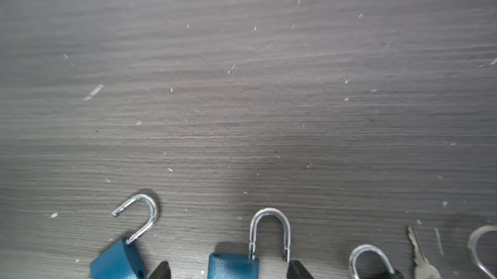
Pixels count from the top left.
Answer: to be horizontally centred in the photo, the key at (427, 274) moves left.
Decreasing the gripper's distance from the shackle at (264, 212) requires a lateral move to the right.
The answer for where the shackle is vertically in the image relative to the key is up.
